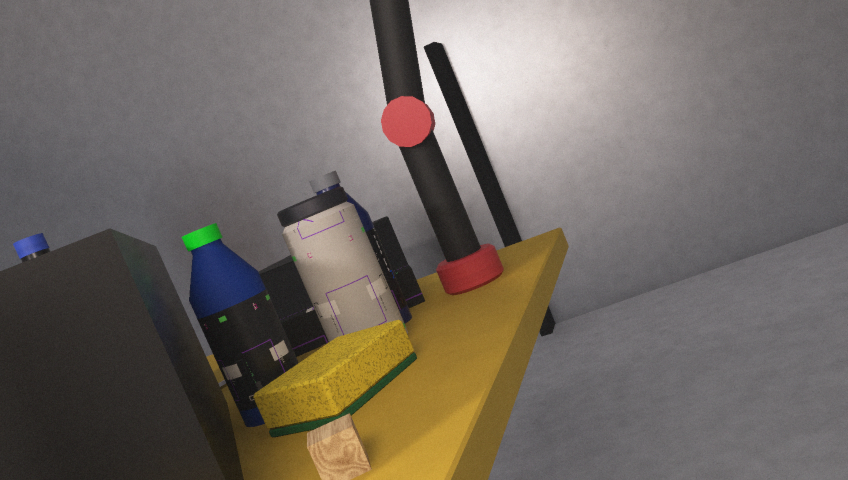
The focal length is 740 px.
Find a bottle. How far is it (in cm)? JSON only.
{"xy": [236, 320], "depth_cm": 58.8}
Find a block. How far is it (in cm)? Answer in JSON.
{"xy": [338, 450], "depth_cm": 40.1}
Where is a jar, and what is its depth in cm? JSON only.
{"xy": [337, 264], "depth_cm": 64.4}
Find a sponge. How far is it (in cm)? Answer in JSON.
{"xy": [335, 379], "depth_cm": 51.5}
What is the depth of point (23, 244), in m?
0.76
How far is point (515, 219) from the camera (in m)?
3.35
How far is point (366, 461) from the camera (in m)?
0.40
